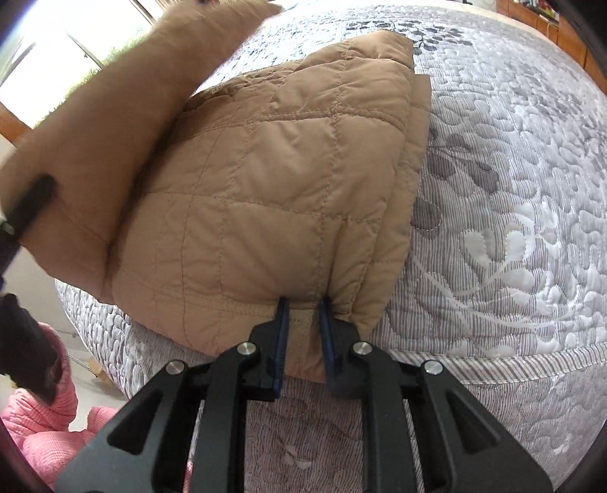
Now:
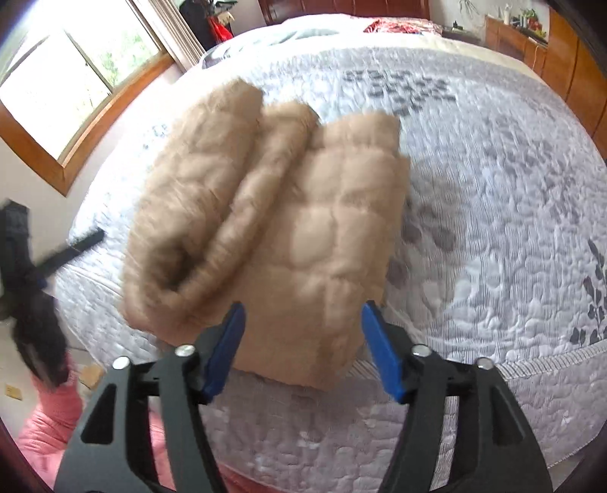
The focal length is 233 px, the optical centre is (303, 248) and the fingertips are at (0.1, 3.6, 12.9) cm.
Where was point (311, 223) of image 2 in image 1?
[298, 141]
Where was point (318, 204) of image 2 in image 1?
[309, 116]
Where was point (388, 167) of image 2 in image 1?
[404, 75]
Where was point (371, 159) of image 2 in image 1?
[378, 67]
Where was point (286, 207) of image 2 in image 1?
[264, 126]
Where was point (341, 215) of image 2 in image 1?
[341, 126]
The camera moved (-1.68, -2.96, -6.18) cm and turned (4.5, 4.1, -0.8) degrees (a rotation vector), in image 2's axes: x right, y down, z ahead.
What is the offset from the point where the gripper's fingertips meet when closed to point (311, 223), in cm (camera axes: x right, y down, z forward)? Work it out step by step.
Match in image 1: (298, 141)
Lens distortion: too large to triangulate
Depth ≈ 18.2 cm
Right of the camera = (x - centre x) × depth / focal length = (311 - 303) × 18.2 / 233 = 0.6 cm
Down from the camera = (y - centre y) × depth / focal length = (223 - 248) × 18.2 / 233 = -2.0 cm
Offset = (right, down, depth) - fingertips = (0.6, -2.0, 18.2) - (0.1, 3.6, 12.9) = (0.5, -5.6, 5.3) cm
Would the fingertips close on that exact spot? no
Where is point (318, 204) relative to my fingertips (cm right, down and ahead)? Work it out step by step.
Match in image 1: (309, 116)
Lens distortion: too large to triangulate
Depth ≈ 18.4 cm
Right of the camera = (x - centre x) × depth / focal length = (318 - 303) × 18.4 / 233 = 1.2 cm
Down from the camera = (y - centre y) × depth / focal length = (204 - 248) × 18.4 / 233 = -3.5 cm
Offset = (right, down, depth) - fingertips = (1.2, -3.5, 18.4) - (0.1, 3.6, 12.9) = (1.1, -7.1, 5.5) cm
Would the fingertips close on that exact spot? no
